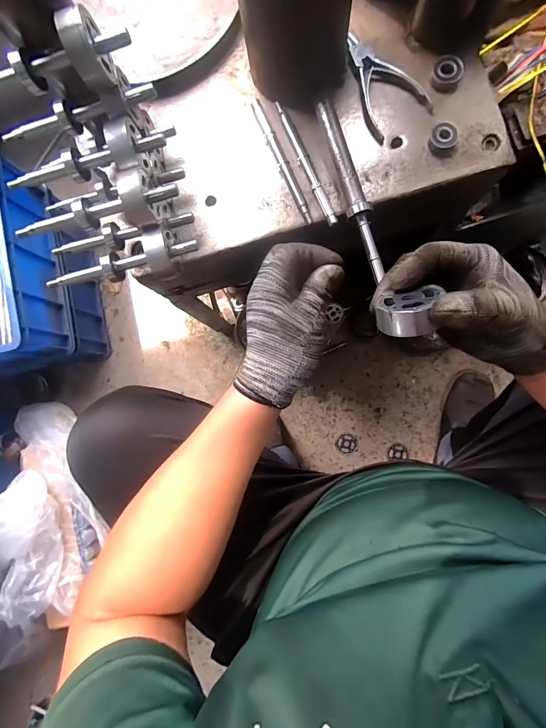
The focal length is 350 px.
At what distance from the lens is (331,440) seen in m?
0.81

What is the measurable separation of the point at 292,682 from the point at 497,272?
1.037 feet

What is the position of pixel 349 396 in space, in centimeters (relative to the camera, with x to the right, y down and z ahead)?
(17.9, 7.3, 81.4)

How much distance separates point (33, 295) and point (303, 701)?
0.73 metres

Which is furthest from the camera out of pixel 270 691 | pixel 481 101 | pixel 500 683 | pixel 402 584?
pixel 481 101

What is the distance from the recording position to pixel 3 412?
2.687 feet

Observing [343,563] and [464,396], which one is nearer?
[343,563]

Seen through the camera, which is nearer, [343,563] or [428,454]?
[343,563]

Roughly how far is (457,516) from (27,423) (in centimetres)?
82.2

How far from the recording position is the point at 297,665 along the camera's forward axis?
234 mm

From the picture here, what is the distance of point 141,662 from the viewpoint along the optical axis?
266mm

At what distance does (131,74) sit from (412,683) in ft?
2.02

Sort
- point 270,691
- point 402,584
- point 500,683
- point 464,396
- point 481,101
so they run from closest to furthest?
point 500,683 → point 270,691 → point 402,584 → point 481,101 → point 464,396

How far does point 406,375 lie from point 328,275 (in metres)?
0.57

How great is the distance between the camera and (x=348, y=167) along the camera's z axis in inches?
14.89

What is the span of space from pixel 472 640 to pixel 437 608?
26 millimetres

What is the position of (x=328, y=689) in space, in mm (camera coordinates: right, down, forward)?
(34, 196, 219)

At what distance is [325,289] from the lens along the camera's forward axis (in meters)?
0.30

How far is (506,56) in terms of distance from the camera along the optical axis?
0.47 metres

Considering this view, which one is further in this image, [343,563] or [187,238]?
[187,238]

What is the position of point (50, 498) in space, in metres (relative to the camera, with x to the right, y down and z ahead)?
(-0.451, 0.270, 0.724)

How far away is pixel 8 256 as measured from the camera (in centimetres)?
61.5

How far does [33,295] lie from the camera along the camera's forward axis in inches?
26.00
